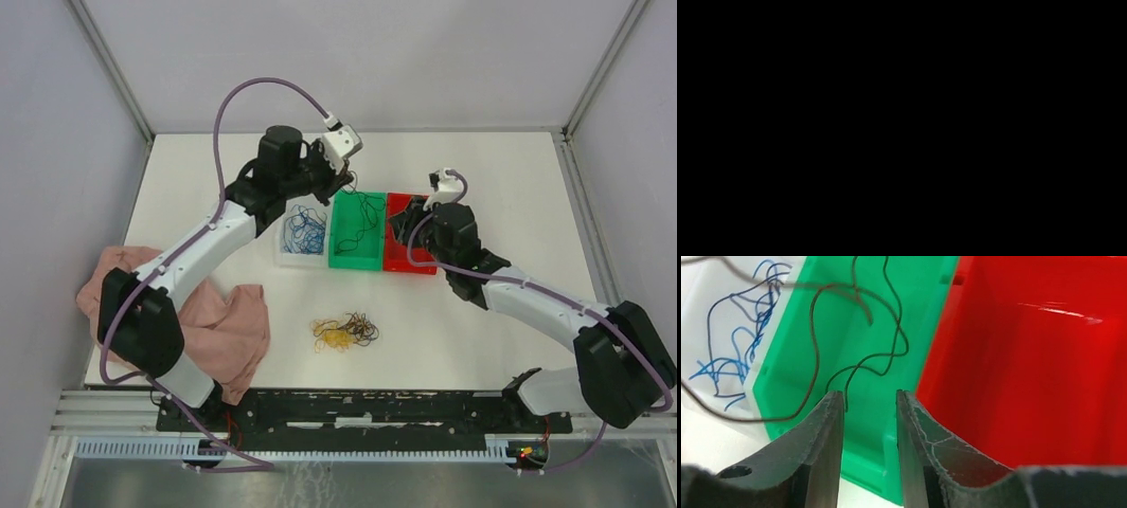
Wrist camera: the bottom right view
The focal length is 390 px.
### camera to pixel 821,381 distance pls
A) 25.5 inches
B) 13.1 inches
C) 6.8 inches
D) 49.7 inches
B)

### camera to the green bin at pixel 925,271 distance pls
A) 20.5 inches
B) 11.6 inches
B)

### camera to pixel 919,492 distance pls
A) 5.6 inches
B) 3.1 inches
B)

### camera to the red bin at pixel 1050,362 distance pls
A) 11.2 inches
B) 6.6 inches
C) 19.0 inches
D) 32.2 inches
A)

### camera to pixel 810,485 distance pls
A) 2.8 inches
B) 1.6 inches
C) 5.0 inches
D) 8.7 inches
A)

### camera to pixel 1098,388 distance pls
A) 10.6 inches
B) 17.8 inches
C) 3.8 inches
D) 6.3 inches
A)

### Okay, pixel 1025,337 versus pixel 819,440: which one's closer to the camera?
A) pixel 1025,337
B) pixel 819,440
B)

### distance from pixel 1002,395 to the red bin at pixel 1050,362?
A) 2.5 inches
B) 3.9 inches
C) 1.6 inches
C)

